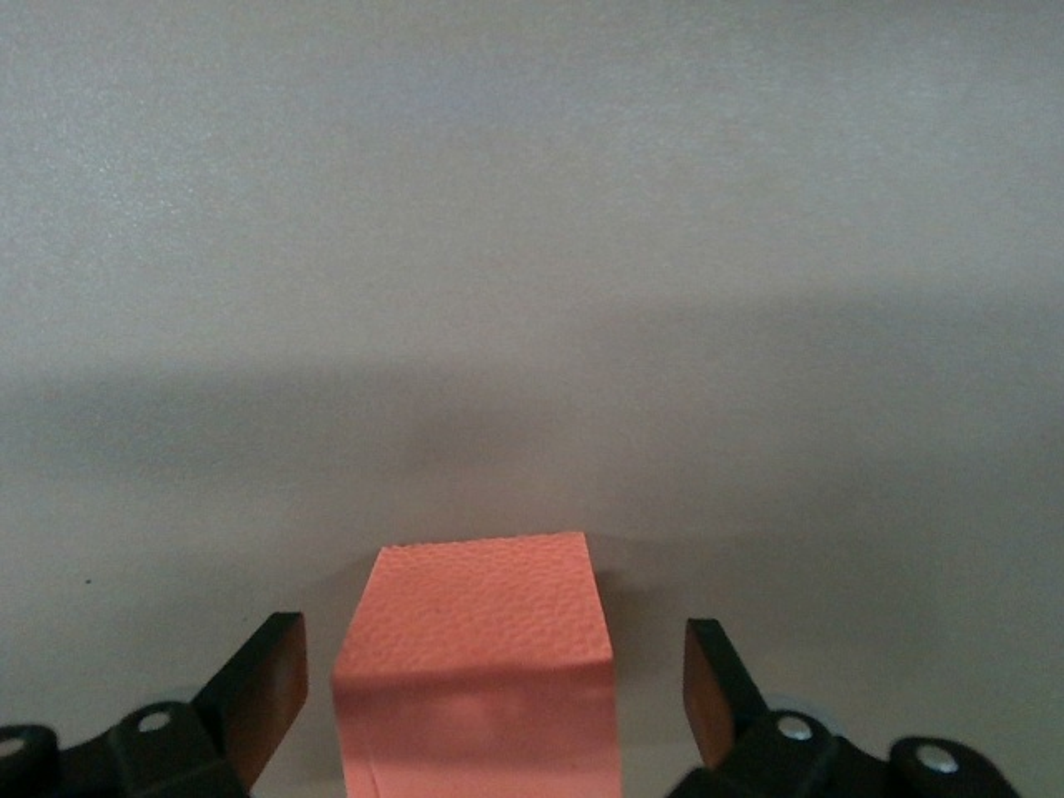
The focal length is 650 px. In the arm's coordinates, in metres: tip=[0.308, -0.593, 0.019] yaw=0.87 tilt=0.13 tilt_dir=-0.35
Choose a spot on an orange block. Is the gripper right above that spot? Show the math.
Orange block: pixel (474, 665)
Going straight down, the gripper lands at: (496, 649)
Gap right in the picture ≈ -0.003 m
Gap up in the picture ≈ 0.017 m, after correcting for the viewing angle (in raw pixels, the point is below the landing spot)
Picture right, in the arm's axes = (cos(yaw), sin(yaw)) = (cos(0.87), sin(0.87)) = (0.645, 0.764)
Picture up, in the arm's axes = (-sin(yaw), cos(yaw)) = (-0.764, 0.645)
Move = gap right × picture right + gap up × picture up = -0.003 × (0.645, 0.764) + 0.017 × (-0.764, 0.645) = (-0.015, 0.009) m
Goal = tip + move = (0.308, -0.593) + (-0.015, 0.009) = (0.293, -0.584) m
Distance to move = √((-0.015)² + 0.009²) = 0.017 m
Lined up (within 0.02 m)? 0.017 < 0.02, so yes
